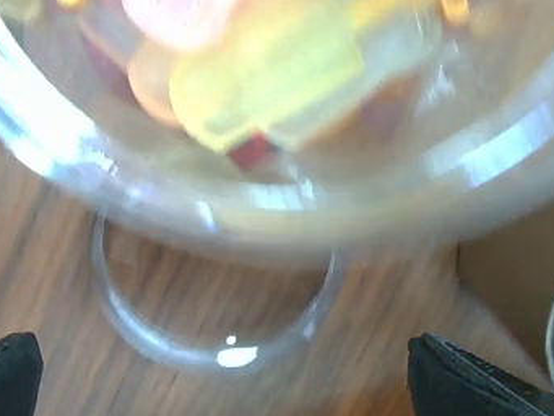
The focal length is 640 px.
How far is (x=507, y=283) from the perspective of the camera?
14.5cm

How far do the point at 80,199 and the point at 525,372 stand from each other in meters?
0.136

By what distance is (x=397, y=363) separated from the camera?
185mm

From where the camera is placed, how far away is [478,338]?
7.25 inches

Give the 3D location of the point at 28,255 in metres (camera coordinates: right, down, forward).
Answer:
(-0.068, 0.013, 0.170)

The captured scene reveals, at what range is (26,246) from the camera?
169 mm

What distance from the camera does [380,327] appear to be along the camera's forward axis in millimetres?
181

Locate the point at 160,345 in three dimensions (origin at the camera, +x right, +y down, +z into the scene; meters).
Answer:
(-0.033, 0.039, 0.178)

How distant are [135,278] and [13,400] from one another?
0.054 m

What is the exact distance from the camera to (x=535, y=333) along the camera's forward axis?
0.131 m

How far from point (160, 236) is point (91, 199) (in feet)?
0.067

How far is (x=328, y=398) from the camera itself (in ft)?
0.610

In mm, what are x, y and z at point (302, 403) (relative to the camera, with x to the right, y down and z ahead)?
(8, 58, 186)

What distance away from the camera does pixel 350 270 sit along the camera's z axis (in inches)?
6.96

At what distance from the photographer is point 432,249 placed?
0.580 ft
